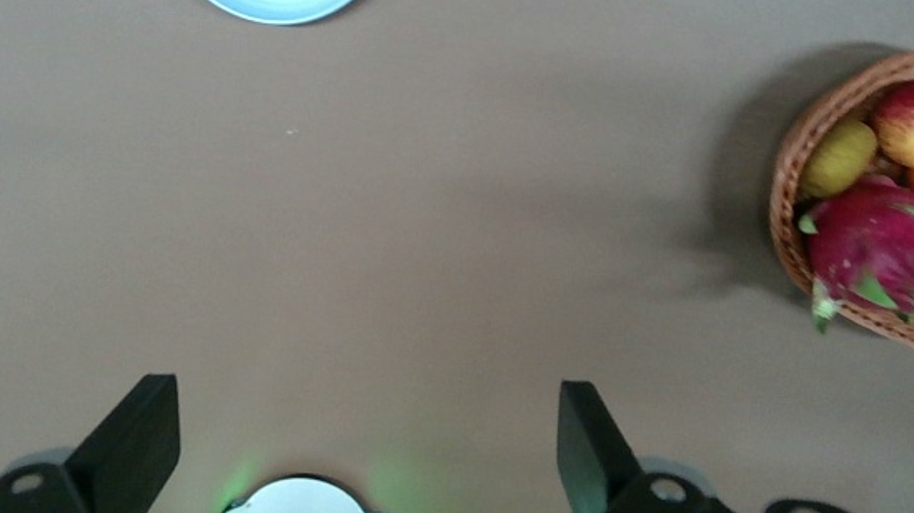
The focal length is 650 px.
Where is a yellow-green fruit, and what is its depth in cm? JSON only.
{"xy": [843, 157], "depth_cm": 52.6}
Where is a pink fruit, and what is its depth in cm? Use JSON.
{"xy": [906, 115], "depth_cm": 51.7}
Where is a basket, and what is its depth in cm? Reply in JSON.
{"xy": [854, 99], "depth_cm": 51.2}
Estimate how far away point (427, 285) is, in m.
0.637
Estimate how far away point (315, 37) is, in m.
0.567
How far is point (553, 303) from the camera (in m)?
0.642
